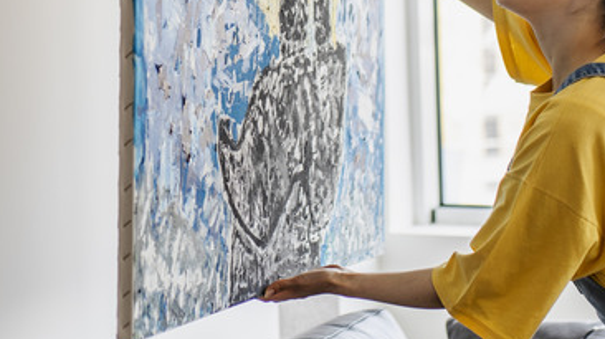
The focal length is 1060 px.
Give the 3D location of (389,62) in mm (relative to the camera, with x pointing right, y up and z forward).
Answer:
(263, 325, 3193)

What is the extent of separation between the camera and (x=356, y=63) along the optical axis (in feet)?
6.84

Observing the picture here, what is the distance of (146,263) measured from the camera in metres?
1.47

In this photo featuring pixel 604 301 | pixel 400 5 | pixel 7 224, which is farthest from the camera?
pixel 400 5

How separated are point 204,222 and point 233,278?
0.13 m

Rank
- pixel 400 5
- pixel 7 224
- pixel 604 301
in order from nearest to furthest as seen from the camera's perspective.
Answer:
pixel 604 301
pixel 7 224
pixel 400 5

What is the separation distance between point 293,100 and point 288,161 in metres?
0.11

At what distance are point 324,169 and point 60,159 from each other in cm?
47

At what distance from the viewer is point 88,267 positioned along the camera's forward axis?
6.16ft

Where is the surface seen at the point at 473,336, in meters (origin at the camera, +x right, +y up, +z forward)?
(0.39, -0.38, 2.39)

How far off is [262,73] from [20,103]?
0.39 m

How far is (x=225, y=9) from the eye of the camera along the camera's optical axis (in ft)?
5.40

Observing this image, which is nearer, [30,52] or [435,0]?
[30,52]

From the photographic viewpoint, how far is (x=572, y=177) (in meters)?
1.30

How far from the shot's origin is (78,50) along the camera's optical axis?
181 centimetres

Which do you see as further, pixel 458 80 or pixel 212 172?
pixel 458 80

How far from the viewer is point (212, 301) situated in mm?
1634

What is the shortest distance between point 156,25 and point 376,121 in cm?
83

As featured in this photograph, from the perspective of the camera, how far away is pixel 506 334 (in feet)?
4.42

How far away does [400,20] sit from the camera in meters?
3.29

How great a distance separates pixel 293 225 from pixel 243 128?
230 mm

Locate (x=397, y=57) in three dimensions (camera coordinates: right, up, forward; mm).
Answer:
(293, 347, 3254)

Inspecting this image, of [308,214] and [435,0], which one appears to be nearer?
[308,214]
